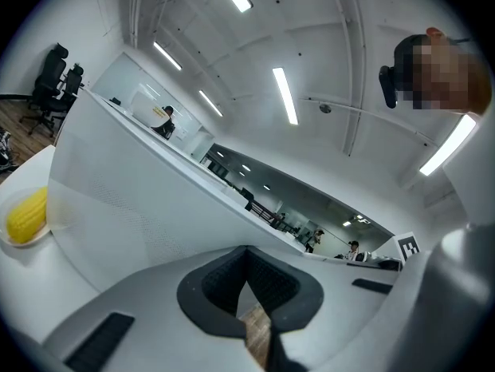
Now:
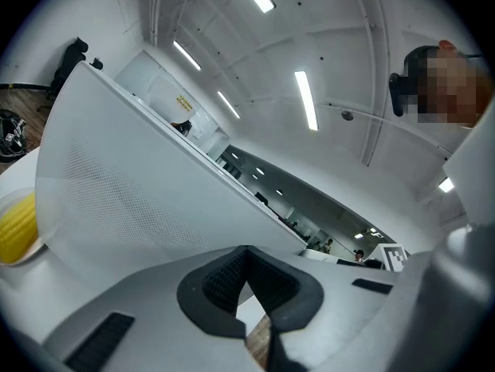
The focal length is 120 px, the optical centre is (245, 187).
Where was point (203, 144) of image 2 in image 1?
[188, 145]
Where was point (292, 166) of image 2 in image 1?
[276, 161]
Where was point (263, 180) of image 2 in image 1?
[250, 177]
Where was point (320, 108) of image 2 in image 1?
[300, 103]
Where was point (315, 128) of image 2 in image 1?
[295, 123]
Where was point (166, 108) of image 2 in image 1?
[145, 116]
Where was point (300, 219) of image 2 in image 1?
[289, 212]
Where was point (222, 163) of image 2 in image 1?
[208, 162]
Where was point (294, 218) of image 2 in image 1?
[283, 211]
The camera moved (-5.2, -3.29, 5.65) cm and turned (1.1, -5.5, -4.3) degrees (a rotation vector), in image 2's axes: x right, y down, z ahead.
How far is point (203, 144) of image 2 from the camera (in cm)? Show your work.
Match in image 1: (188, 145)
Lens distortion: too large to triangulate
Estimated depth ≈ 502.4 cm
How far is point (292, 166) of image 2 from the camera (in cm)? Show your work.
Match in image 1: (276, 161)
Lens distortion: small
Corrected for the turn = (276, 161) rotated by (-1.1, 5.5, 4.3) degrees = (290, 166)
Shift in x = 290 − 292 = -2 px, too small to triangulate
Estimated depth ≈ 350.6 cm
